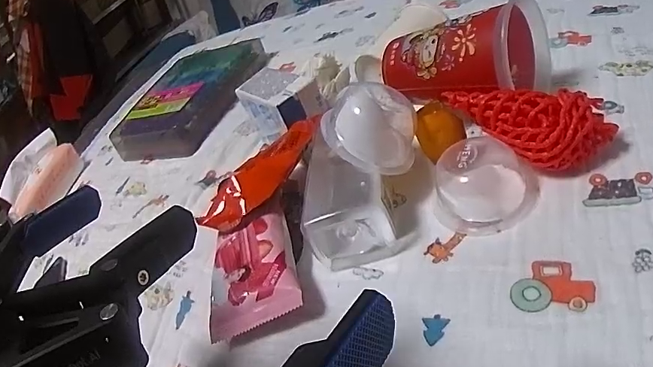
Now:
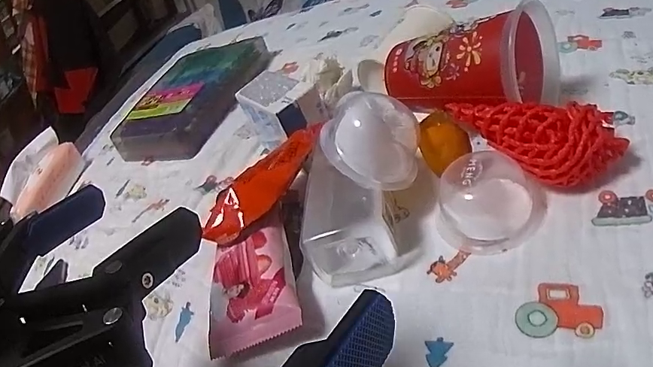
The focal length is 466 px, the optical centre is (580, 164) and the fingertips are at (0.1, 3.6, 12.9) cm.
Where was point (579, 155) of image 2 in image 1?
[569, 138]
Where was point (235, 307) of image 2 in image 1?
[237, 291]
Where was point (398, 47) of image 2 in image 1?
[395, 41]
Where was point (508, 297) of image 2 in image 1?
[503, 274]
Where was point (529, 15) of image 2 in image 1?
[520, 9]
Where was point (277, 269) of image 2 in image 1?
[278, 253]
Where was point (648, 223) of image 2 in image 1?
[638, 203]
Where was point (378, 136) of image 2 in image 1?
[377, 123]
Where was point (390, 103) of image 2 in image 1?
[388, 94]
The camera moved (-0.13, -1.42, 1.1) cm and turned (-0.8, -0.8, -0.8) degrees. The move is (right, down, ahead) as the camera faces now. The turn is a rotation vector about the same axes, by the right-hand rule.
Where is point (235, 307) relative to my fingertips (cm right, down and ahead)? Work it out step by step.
Match in image 1: (237, 291)
Lens distortion: too large to triangulate
Estimated depth: about 20.9 cm
Right of the camera: about -20.4 cm
Down from the camera: about 8.5 cm
From the fingertips = (right, down, depth) - fingertips = (-20.4, 8.5, 20.9) - (0.1, 3.6, 12.9) = (-20.5, 4.9, 8.0) cm
Would the fingertips close on that exact spot? no
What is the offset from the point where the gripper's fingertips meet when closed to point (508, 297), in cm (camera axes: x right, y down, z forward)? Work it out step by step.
Match in image 1: (503, 274)
Lens distortion: small
Without the rotation = (503, 274) rotated by (0.8, 0.8, 0.8) degrees = (508, 266)
Disparity in y = 266 - 297 = -31 px
Pixels from centre = 266 - 164 = 102 px
Depth = (focal length * move down - pixels from centre * move ahead) / disparity = (466 * (-1.42) - 102 * 1.1) / (-31) = (-661.72 - 112.2) / (-31) = -773.92 / (-31) = 25.0 cm
Right of the camera: about -4.0 cm
Down from the camera: about 7.4 cm
From the fingertips = (right, down, depth) - fingertips = (-4.0, 7.4, 25.0) - (0.1, 3.6, 12.9) = (-4.1, 3.8, 12.1) cm
Would the fingertips close on that exact spot? no
